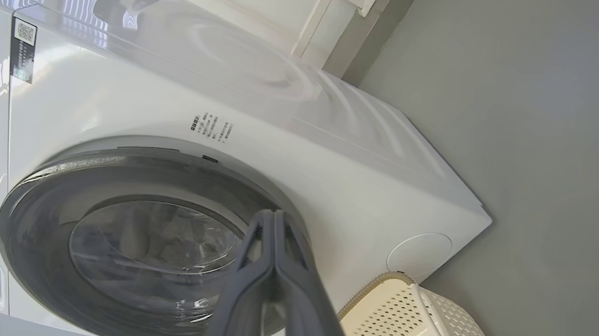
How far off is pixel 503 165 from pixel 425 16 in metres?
0.578

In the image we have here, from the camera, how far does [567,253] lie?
0.449 meters

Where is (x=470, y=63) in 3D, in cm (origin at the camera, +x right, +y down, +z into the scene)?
(37.5, -23.2, 74.7)

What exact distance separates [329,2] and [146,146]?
913 millimetres

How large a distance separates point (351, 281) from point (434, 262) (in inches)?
5.47

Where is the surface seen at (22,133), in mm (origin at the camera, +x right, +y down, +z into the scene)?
(-338, -42, 353)

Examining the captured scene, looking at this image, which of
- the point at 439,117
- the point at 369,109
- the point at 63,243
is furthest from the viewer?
the point at 439,117

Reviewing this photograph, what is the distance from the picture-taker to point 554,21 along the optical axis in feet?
1.940

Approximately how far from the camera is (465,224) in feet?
1.693

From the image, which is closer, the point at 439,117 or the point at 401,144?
the point at 401,144

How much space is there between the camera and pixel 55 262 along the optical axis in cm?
45.8

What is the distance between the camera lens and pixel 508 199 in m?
0.552

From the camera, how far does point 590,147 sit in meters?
0.469

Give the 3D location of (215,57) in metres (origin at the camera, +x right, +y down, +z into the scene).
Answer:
(-0.119, -0.157, 0.446)

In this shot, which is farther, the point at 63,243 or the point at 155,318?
the point at 155,318

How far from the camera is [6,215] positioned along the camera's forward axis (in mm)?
363

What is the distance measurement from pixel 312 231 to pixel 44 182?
1.182 feet

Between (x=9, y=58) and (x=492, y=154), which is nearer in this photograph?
(x=9, y=58)

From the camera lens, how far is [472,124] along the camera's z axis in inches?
26.71

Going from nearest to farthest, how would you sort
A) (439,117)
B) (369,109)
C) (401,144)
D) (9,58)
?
(9,58), (401,144), (369,109), (439,117)

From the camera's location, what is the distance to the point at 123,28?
1.220 feet

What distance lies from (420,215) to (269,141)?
257mm

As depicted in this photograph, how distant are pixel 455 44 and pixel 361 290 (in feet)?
2.055
